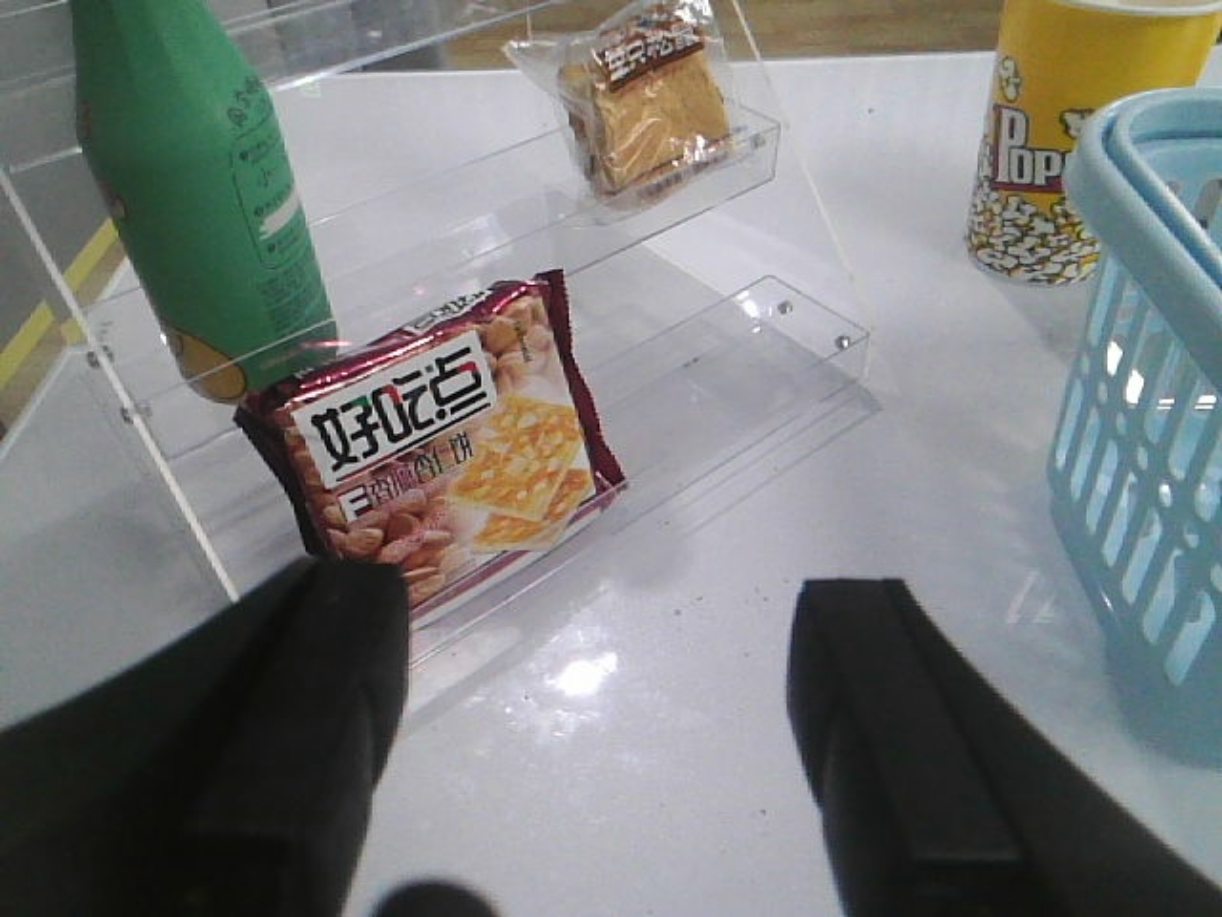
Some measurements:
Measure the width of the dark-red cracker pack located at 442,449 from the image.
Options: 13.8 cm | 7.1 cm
13.8 cm
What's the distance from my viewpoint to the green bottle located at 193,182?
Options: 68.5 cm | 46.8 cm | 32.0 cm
32.0 cm
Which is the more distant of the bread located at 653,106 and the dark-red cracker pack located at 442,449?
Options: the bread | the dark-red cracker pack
the bread
